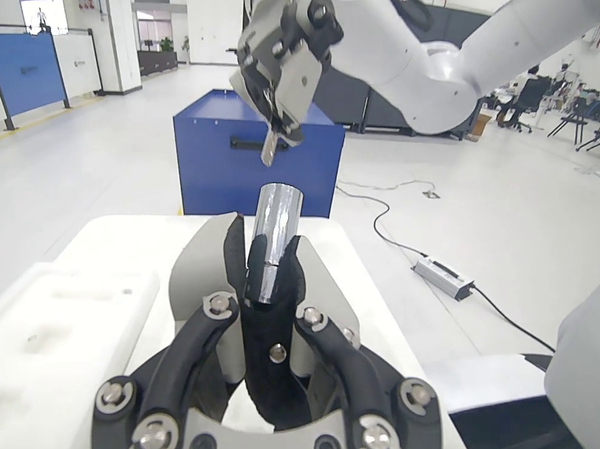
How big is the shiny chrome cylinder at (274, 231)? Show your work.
Actual size ~ 4.9 cm
Edges: (261, 302), (283, 184)
Size in pixels = sqrt((283 - 261)**2 + (302 - 184)**2) = 120 px
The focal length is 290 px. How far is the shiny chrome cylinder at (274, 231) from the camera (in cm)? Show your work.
Distance = focal length * actual size / size in pixels = 290 * 4.9 / 120 = 11.8 cm
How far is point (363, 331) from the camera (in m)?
0.440
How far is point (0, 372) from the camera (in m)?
0.308
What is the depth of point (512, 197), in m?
2.615
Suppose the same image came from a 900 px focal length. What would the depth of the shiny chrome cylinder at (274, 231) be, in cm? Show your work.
Distance = focal length * actual size / size in pixels = 900 * 4.9 / 120 = 36.8 cm
